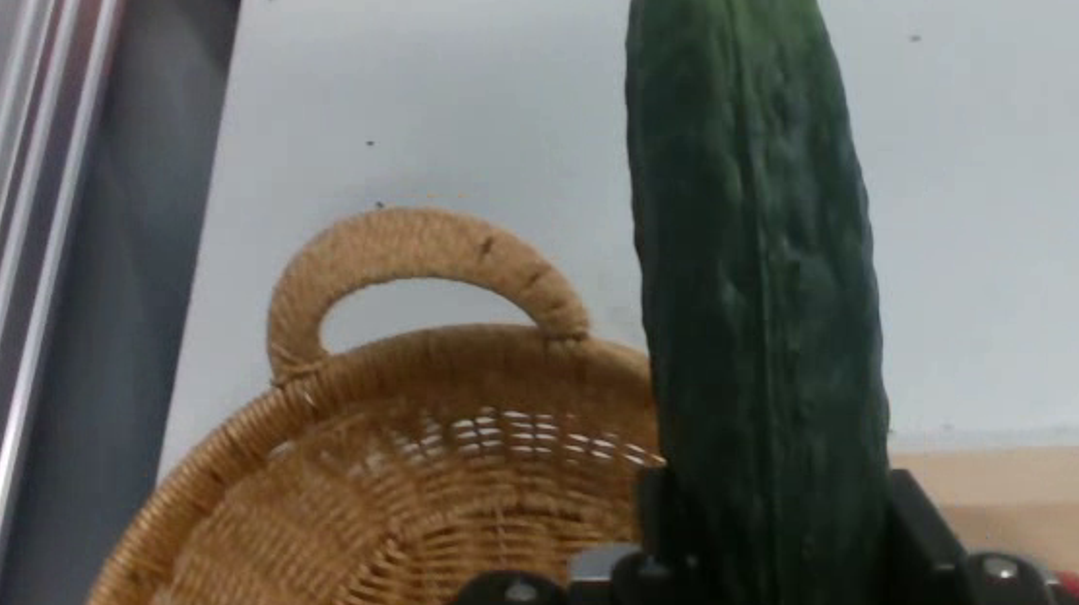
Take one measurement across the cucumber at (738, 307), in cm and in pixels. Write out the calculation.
True size ~ 3.1 cm
Opposite edges: (642, 317), (876, 294)
Apparent size = sqrt((876 - 642)**2 + (317 - 294)**2) = 235 px
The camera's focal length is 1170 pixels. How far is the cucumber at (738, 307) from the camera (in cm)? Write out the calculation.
Depth = focal length * true size / apparent size = 1170 * 3.1 / 235 = 15.4 cm
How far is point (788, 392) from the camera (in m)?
0.147
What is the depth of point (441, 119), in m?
0.521
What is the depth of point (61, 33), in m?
0.496
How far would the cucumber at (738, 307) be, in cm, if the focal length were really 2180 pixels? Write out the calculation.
Depth = focal length * true size / apparent size = 2180 * 3.1 / 235 = 28.8 cm
